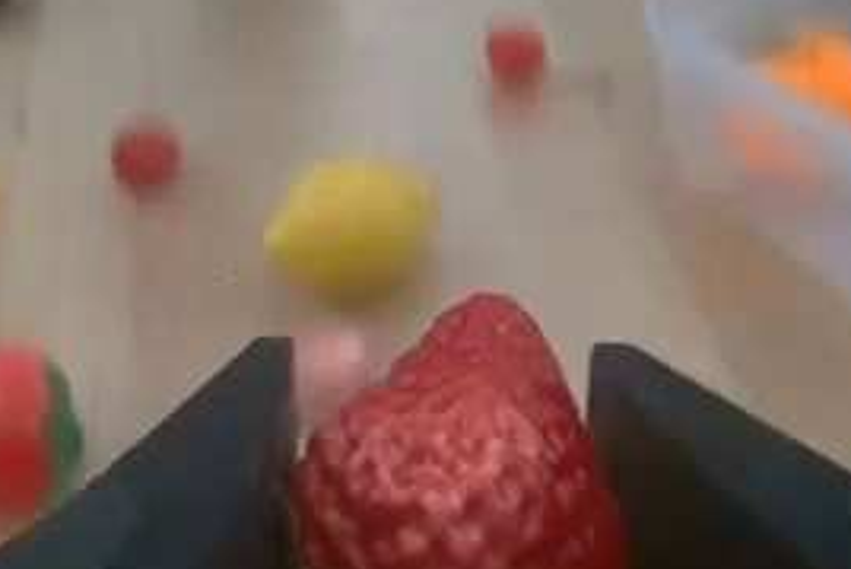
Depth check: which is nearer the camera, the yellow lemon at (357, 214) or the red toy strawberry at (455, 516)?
red toy strawberry
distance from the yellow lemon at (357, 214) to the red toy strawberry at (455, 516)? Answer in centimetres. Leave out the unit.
24.9
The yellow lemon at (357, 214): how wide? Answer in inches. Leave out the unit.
1.9
